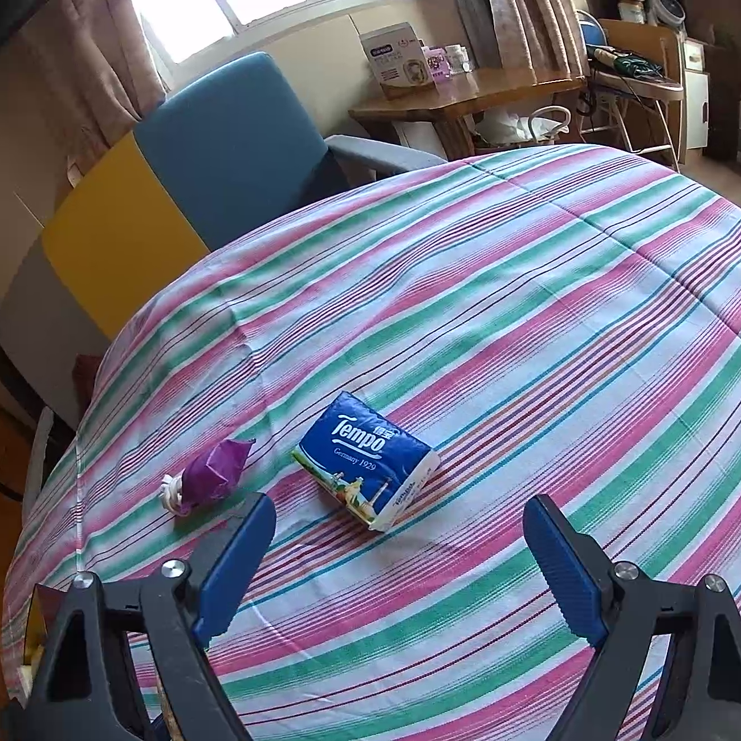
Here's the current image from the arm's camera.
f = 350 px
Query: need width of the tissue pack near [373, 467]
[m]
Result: I'd say 0.051 m.
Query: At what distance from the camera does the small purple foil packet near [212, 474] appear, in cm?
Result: About 20.4 cm from the camera.
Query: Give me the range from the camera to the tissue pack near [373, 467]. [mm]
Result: 181 mm from the camera.
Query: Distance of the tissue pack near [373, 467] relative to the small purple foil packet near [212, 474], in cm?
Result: It's about 11.3 cm.
